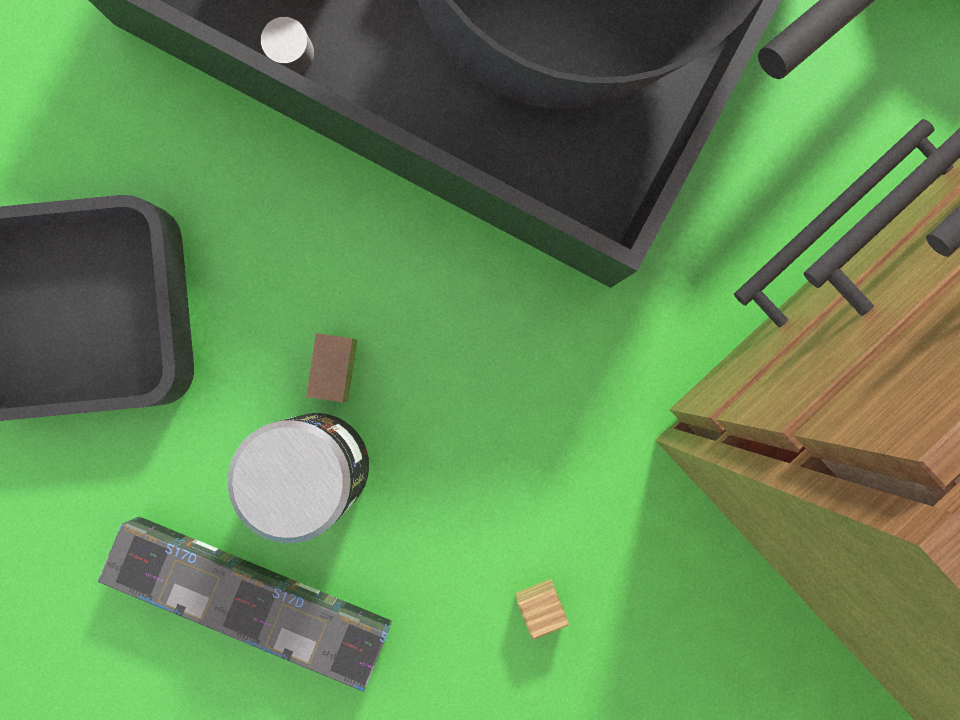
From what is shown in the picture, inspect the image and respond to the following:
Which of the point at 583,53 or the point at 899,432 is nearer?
the point at 899,432

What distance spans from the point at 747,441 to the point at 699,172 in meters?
0.246

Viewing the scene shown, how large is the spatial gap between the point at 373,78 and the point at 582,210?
0.175 m

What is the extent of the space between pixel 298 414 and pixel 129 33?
29.7 centimetres

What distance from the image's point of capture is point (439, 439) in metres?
0.701

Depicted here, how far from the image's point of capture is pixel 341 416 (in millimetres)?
702

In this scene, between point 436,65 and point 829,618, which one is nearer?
point 829,618

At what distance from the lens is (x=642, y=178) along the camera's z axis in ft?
2.298

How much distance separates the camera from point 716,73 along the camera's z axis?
0.642 metres

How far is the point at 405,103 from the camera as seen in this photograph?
0.701m

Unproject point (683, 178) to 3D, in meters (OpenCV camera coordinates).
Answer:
(0.120, -0.107, 0.583)

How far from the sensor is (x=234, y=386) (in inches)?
27.63

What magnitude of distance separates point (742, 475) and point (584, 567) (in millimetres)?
255

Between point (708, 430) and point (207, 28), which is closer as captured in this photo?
point (207, 28)

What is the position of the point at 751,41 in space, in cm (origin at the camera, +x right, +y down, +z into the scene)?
(16.0, -18.8, 58.4)

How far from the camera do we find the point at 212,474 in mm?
701

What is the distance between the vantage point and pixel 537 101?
0.597 meters
